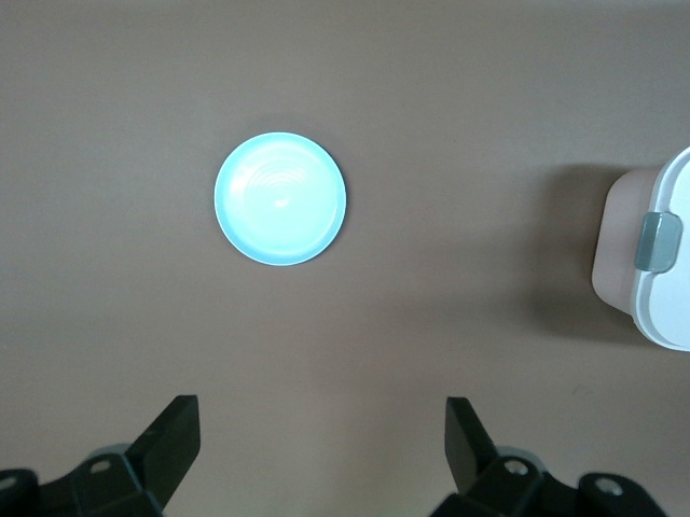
Camera distance of the point at column 514, row 236 (millimetres)? Roughly is fine. Answer in JSON.
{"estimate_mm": 606}
What is the depth value of the point at column 442, row 131 (millimetres)? Roughly is fine. Answer in JSON.
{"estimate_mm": 587}
Can you tell me whether the point at column 650, row 455 or the point at column 660, row 304 is closer to the camera? Answer in JSON.
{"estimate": "point at column 660, row 304"}
For this image, determine the depth of the blue plate at pixel column 280, row 197. [millimetres] Roughly is fine. Answer in JSON.
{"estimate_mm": 598}
